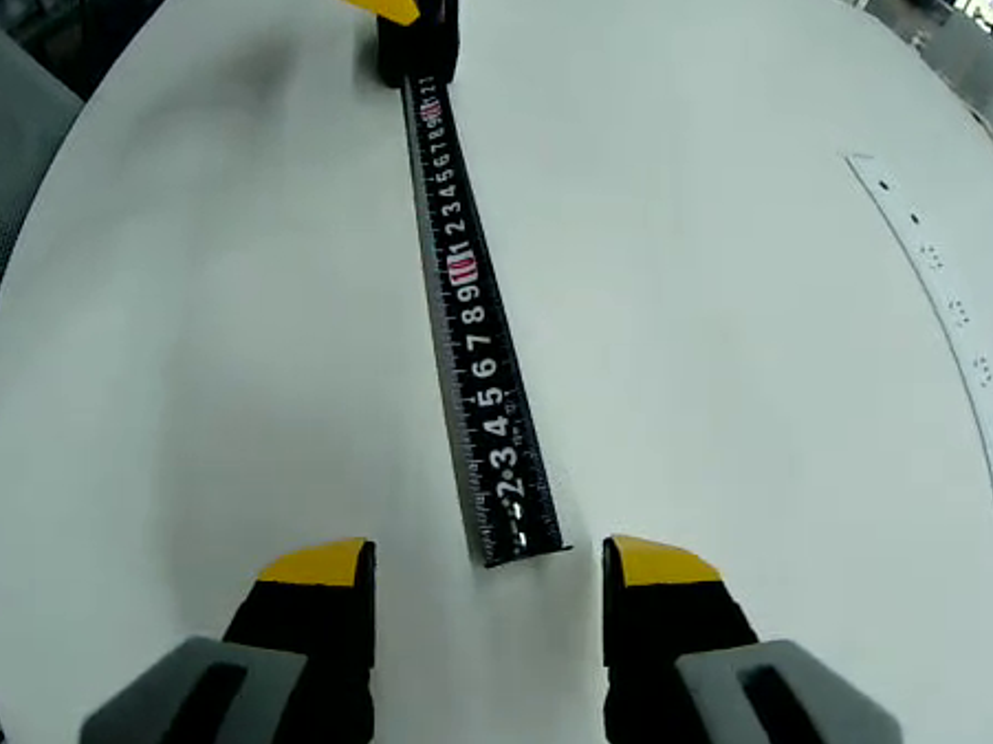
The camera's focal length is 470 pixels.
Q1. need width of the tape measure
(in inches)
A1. 1.0

